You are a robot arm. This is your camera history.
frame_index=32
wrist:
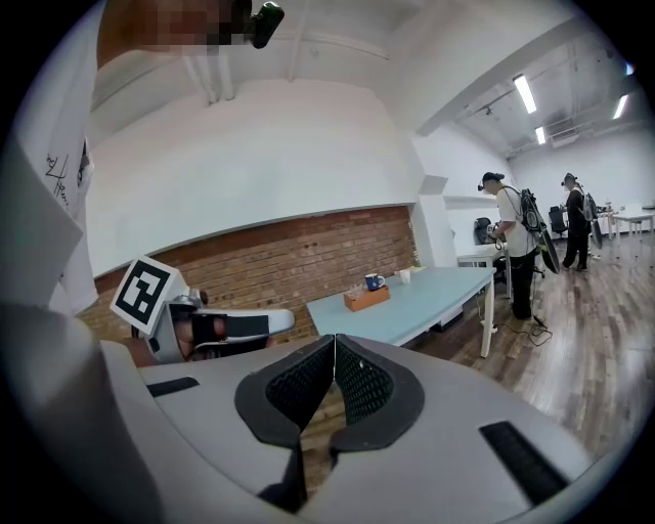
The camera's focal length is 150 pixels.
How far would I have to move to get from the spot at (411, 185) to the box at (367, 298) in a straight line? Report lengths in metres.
Approx. 1.2m
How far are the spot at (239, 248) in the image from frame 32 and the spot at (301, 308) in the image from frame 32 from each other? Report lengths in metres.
Approx. 0.7m
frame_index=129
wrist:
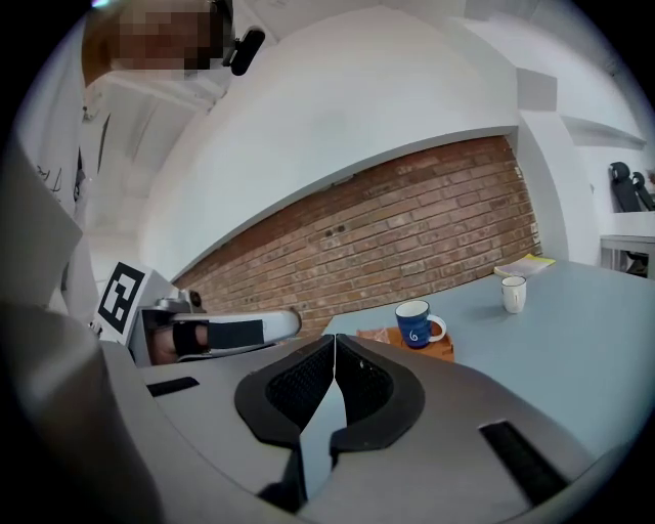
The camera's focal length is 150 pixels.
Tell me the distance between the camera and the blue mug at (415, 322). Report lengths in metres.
Approx. 0.3m
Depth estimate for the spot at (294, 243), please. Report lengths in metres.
Approx. 0.9m
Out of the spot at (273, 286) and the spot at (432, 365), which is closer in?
The spot at (432, 365)
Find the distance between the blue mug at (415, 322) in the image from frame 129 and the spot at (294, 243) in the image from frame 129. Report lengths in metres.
Approx. 0.7m
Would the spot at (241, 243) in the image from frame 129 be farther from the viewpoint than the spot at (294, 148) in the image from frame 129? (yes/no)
Yes
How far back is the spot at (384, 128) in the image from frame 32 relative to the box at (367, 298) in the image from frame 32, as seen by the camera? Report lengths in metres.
Approx. 0.5m
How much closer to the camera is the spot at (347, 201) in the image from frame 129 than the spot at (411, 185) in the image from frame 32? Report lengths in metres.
0.6m
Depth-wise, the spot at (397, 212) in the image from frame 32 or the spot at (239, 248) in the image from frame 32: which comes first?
The spot at (239, 248) in the image from frame 32
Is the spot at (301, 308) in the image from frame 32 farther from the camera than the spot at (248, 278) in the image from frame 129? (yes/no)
Yes
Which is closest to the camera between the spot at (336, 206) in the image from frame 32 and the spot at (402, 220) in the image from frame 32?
The spot at (336, 206) in the image from frame 32
